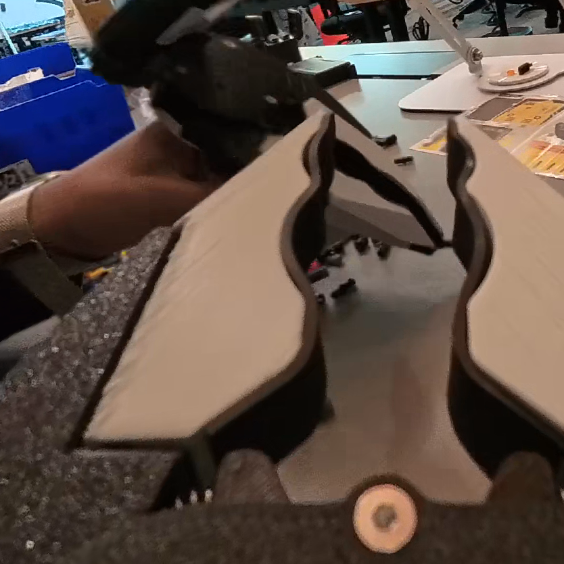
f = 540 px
**Question:** Looking at this photo, what's the depth of the surface at (380,272) (centimetres)? Round it. Digits only.
**Answer:** 32

**Question:** Looking at this photo, what's the depth of the surface at (441,310) (centimetres)? Round it. Digits only.
**Answer:** 27

**Question:** Looking at this photo, what's the depth of the surface at (468,204) (centimetres)? Round it. Digits only.
**Answer:** 10

**Question:** Looking at this photo, what's the depth of the surface at (392,413) (centimetres)? Round it. Digits only.
**Answer:** 23

**Question:** Looking at this photo, what's the depth of the surface at (491,105) (centimetres)? Round it. Digits only.
**Answer:** 46

**Question:** Looking at this photo, what's the depth of the surface at (469,13) (centimetres)? Round it. Digits only.
**Answer:** 414

